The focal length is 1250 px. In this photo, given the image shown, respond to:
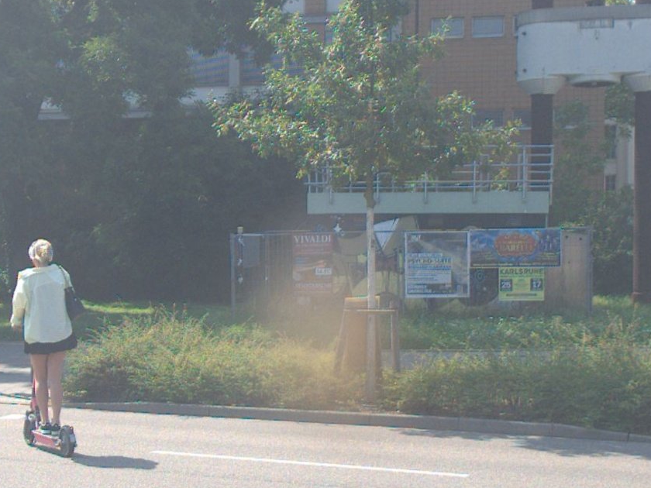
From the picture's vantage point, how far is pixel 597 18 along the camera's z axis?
30.7 metres

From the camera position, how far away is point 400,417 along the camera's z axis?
14.1m

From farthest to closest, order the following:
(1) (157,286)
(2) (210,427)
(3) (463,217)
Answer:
(1) (157,286) → (3) (463,217) → (2) (210,427)

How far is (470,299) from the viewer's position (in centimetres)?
2461

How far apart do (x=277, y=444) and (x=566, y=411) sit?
3.48 metres

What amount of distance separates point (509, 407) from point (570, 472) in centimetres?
365

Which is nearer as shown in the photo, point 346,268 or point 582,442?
point 582,442

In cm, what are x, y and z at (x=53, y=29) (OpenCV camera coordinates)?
(-604, -454, 2748)

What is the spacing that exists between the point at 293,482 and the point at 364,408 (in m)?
4.80

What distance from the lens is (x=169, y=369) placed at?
15.3m

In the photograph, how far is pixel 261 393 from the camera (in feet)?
49.2

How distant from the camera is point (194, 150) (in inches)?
1069

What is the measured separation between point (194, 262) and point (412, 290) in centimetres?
1014

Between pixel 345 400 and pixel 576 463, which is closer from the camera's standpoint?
pixel 576 463

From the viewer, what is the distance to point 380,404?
14.7 meters

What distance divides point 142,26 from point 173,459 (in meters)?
17.5

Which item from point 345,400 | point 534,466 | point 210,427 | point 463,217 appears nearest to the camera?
point 534,466

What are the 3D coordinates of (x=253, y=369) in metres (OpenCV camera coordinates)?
(-0.88, 1.46, 15.21)

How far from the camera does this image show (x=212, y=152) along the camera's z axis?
90.2ft

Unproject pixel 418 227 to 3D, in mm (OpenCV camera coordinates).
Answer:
(1844, -318, 25379)

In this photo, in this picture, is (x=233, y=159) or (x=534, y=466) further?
(x=233, y=159)

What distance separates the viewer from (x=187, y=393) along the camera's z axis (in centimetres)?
1518

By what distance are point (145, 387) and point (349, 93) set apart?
4.27 meters
